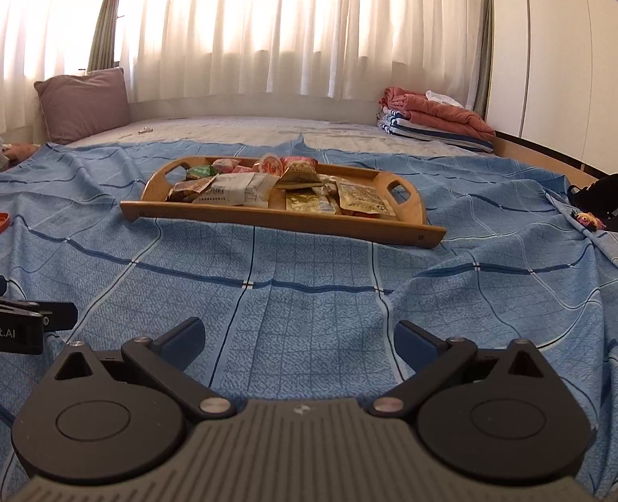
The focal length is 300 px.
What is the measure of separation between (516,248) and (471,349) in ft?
0.958

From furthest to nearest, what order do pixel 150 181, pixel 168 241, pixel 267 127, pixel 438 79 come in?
pixel 438 79
pixel 267 127
pixel 150 181
pixel 168 241

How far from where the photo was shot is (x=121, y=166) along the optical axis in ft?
1.610

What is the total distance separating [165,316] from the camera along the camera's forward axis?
0.608 ft

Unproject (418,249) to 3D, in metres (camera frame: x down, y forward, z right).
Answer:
(-0.001, 0.297, 0.114)

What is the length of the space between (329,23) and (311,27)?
10.2 centimetres

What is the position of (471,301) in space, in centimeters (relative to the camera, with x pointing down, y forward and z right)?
(4.3, 22.7, 14.0)

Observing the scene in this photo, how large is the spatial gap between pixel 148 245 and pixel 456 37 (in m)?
1.928

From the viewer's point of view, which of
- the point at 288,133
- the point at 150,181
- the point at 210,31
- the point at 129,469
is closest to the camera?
the point at 129,469

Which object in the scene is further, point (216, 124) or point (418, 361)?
point (216, 124)

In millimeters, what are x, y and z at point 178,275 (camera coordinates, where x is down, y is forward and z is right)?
(21, 228, -107)

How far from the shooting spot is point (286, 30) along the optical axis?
130.1cm

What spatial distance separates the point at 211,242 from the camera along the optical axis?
0.868 ft

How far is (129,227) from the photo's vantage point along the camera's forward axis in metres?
0.287

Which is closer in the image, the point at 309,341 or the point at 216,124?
the point at 309,341

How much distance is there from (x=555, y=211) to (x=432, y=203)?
37.3 cm

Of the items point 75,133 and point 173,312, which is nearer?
point 173,312

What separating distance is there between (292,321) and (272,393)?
6.0cm

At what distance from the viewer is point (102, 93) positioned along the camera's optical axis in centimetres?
115.4

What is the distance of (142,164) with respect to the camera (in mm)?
536

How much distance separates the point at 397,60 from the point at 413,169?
1211 millimetres

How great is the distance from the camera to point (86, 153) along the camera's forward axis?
67.0 centimetres

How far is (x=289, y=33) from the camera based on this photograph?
51.49 inches
